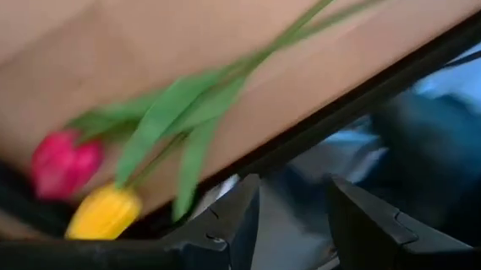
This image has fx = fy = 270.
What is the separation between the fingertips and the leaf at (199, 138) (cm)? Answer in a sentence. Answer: The leaf at (199, 138) lies roughly 14.1 centimeters from the fingertips.
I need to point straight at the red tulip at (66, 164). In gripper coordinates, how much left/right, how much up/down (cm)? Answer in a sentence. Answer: Aligning the claw with the red tulip at (66, 164) in gripper coordinates takes 15.7 centimeters to the left and 3.3 centimeters down.
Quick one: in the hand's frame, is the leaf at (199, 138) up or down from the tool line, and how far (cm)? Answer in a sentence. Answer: For the arm to point straight at the leaf at (199, 138), its up/down shift in the end effector's frame is 2.5 centimeters down.
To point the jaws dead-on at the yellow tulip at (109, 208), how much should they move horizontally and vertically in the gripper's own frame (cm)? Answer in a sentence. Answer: Lining up the fingers on the yellow tulip at (109, 208) means moving them 13.4 centimeters to the left and 7.5 centimeters down.
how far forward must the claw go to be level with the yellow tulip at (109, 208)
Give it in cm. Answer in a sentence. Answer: To be level with the yellow tulip at (109, 208), the gripper must still advance 9.4 centimeters.
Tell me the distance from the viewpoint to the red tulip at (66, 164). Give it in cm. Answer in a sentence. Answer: The red tulip at (66, 164) is at a depth of 20.7 centimeters.
